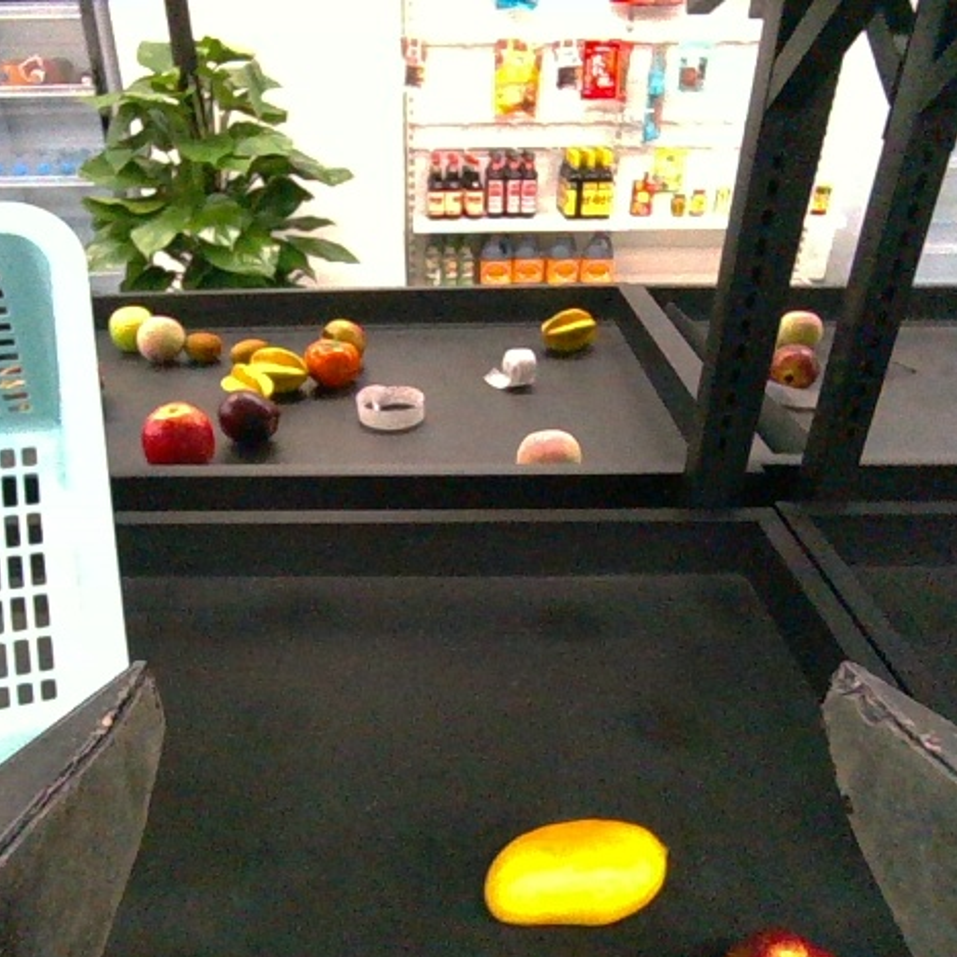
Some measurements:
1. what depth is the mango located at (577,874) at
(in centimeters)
Roughly 52.5cm.
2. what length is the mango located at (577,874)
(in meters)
Maybe 0.118m.
